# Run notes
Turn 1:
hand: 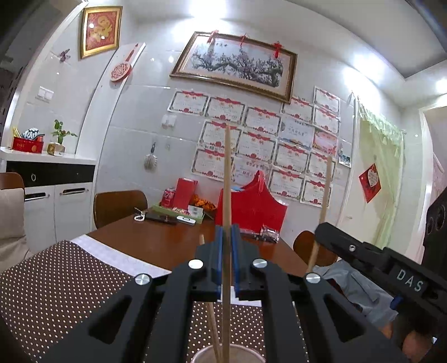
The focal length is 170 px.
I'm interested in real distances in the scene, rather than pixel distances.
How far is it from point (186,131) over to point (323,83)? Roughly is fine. 1.28 meters.
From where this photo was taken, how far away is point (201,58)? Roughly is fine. 1.12 meters.
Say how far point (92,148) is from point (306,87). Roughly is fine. 1.91 meters.
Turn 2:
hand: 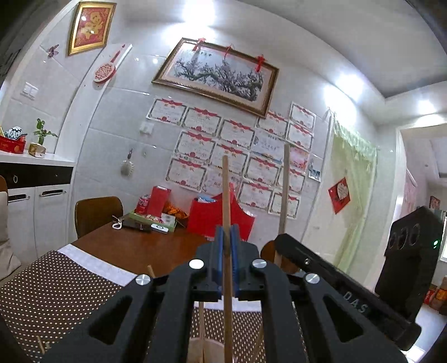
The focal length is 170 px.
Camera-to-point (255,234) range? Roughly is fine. 1.31 meters.
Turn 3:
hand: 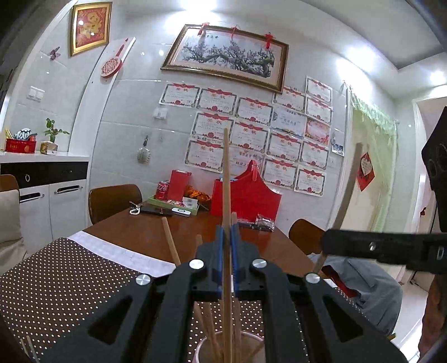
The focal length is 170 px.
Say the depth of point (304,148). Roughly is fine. 1.19 meters.
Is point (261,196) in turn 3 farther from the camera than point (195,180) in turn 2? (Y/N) N.
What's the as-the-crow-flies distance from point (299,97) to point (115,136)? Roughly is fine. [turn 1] 1.53 meters.
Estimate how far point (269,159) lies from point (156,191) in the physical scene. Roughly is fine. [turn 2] 0.86 meters.
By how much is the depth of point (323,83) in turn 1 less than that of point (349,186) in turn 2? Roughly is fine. 0.47 meters.
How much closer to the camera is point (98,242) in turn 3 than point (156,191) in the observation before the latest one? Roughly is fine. 0.68 meters.
